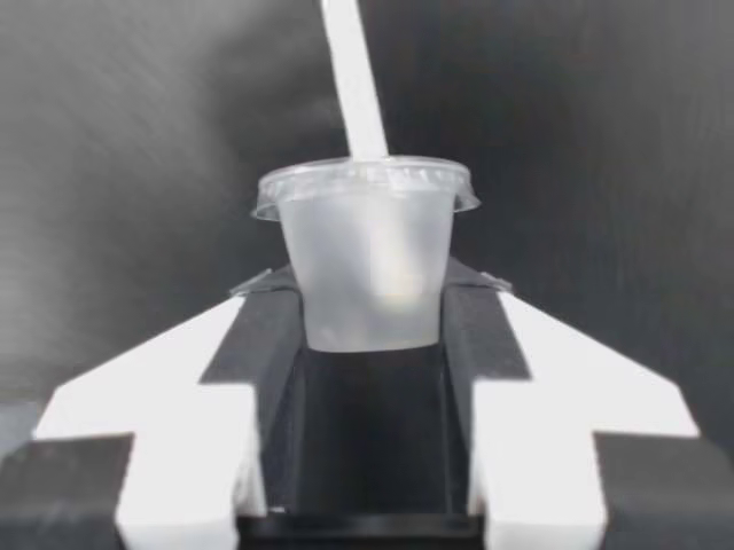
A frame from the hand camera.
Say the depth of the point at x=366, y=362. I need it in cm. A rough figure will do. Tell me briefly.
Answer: Seen from the camera, the point at x=366, y=362 lies at a depth of 17 cm.
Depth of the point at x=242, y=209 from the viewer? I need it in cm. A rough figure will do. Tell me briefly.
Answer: The range from the camera to the point at x=242, y=209 is 19 cm.
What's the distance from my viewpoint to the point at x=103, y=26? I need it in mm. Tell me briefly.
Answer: The distance from the camera to the point at x=103, y=26 is 224 mm.
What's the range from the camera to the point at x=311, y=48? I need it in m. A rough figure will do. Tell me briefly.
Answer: The distance between the lens and the point at x=311, y=48 is 0.20 m.
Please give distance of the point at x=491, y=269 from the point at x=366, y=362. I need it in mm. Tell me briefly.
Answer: The distance from the point at x=491, y=269 to the point at x=366, y=362 is 38 mm.
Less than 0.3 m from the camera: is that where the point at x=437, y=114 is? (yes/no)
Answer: yes
